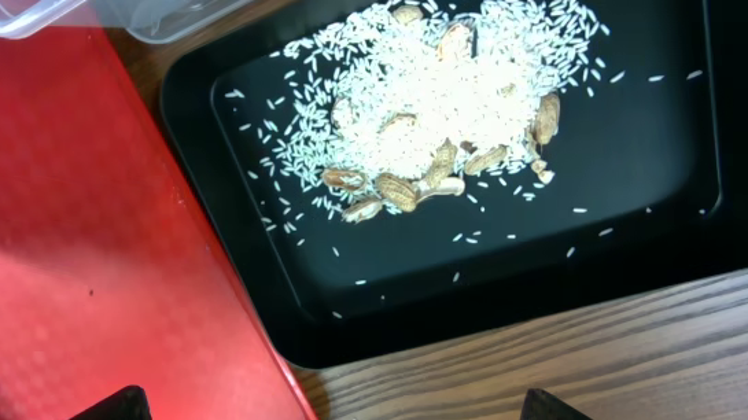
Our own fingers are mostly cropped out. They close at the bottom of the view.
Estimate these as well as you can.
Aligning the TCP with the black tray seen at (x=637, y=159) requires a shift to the right.
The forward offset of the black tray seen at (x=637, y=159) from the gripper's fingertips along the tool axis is 16.2 centimetres.
